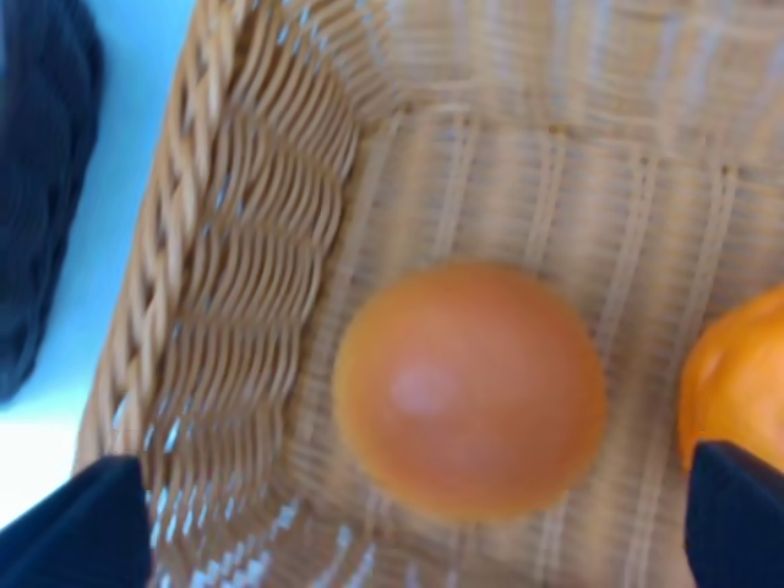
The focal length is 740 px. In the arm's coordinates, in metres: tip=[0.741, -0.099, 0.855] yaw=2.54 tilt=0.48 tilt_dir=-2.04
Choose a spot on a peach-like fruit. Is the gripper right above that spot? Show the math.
Peach-like fruit: at (469, 391)
Spot straight below the gripper: (413, 438)
Offset right in the image ≈ 0.014 m
Offset up in the image ≈ 0.012 m
Image right, in the arm's axes = (cos(yaw), sin(yaw)) = (cos(2.54), sin(2.54)) = (-0.824, 0.566)
Image up, in the arm's axes = (-sin(yaw), cos(yaw)) = (-0.566, -0.824)
Move = offset right * image right + offset up * image up = 0.014 * (-0.824, 0.566) + 0.012 * (-0.566, -0.824) = (-0.018, -0.002) m
Goal = tip + move = (0.741, -0.099) + (-0.018, -0.002) = (0.723, -0.101) m
Length of the move = sqrt((-0.018)^2 + (-0.002)^2) = 0.018 m
Lined up (within 0.02 m)? 0.018 < 0.02, so yes
